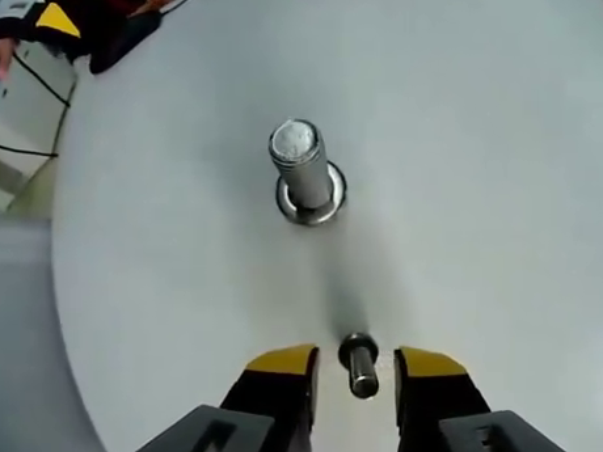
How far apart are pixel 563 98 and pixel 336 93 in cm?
20.9

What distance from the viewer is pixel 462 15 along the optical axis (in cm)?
18.1

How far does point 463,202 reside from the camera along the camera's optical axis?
0.467 feet

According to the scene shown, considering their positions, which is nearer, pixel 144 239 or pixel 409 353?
pixel 409 353

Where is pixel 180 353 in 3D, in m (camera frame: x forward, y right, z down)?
(0.151, -0.079, 0.078)

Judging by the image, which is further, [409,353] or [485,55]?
[485,55]

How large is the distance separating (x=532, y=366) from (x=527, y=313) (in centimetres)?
3.6

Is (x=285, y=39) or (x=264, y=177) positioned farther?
(x=285, y=39)

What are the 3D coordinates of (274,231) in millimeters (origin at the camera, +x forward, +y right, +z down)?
(158, -15, 3)

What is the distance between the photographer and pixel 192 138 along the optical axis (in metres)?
0.185

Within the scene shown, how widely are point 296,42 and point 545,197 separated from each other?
0.731ft

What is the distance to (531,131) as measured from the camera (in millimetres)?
144

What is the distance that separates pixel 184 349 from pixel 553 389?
0.801 feet

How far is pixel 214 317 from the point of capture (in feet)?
0.499

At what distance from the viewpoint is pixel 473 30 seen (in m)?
0.174

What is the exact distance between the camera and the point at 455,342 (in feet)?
0.411

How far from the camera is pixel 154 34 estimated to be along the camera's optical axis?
9.59 inches
